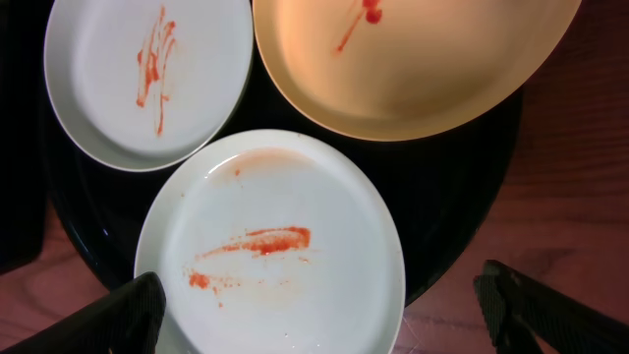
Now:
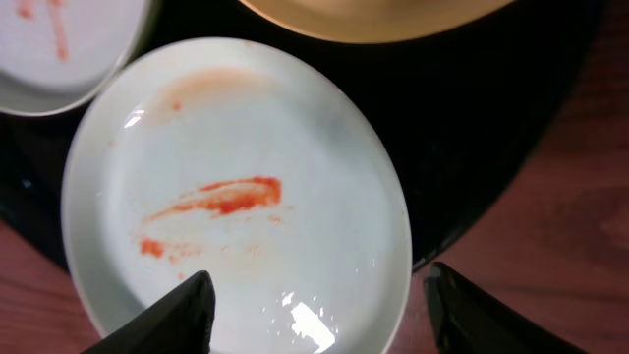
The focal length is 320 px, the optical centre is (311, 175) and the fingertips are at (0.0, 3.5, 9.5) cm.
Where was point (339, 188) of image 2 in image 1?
[354, 237]
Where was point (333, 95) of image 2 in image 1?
[355, 173]
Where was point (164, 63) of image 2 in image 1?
[237, 143]
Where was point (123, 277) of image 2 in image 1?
[170, 305]
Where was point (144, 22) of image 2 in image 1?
[229, 117]
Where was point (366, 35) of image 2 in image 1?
[378, 136]
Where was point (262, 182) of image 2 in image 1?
[296, 230]
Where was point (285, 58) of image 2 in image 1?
[323, 146]
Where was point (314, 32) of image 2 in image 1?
[345, 132]
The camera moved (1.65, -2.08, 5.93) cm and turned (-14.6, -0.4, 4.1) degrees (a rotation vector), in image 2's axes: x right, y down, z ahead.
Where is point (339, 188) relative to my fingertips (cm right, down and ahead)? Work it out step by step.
Same point in image 1: (354, 237)
Lens distortion: small
Without the rotation = (354, 237) rotated by (14.6, 0.4, -4.1) degrees = (357, 152)
Parallax in y = 152 - 188 = -36 px
Pixels from centre = 152 - 175 = -23 px
Depth = (focal length * move down - pixels from centre * move ahead) / parallax = (320 * (-2.08) - (-23) * 5.93) / (-36) = (-665.6 - (-136.39)) / (-36) = -529.21 / (-36) = 14.7 cm
Right of the camera = (x - centre x) * depth / focal length = (339 - 311) * 14.7 / 320 = 1.3 cm
Down from the camera = (y - centre y) * depth / focal length = (188 - 175) * 14.7 / 320 = 0.6 cm
From the fingertips = (right, down, depth) - fingertips = (1.3, 0.6, 14.7) - (0.0, 3.5, 9.5) = (1.3, -2.9, 5.2) cm
If I closed now, would that point be between the fingertips? no
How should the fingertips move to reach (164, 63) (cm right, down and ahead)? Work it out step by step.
Same point in image 1: (237, 143)
Lens distortion: small
Without the rotation = (237, 143) rotated by (14.6, 0.4, -4.1) degrees = (230, 63)
Parallax in x = 230 - 164 = 66 px
Pixels from centre = 230 - 311 = -81 px
Depth = (focal length * move right - pixels from centre * move ahead) / parallax = (320 * 1.65 - (-81) * 5.93) / 66 = (528 - (-480.33)) / 66 = 1008.33 / 66 = 15.3 cm
Right of the camera = (x - centre x) * depth / focal length = (164 - 311) * 15.3 / 320 = -7.0 cm
Down from the camera = (y - centre y) * depth / focal length = (63 - 175) * 15.3 / 320 = -5.4 cm
From the fingertips = (right, down, depth) - fingertips = (-7.0, -5.4, 15.3) - (0.0, 3.5, 9.5) = (-7.0, -8.9, 5.8) cm
If I closed now, would that point be between the fingertips? no
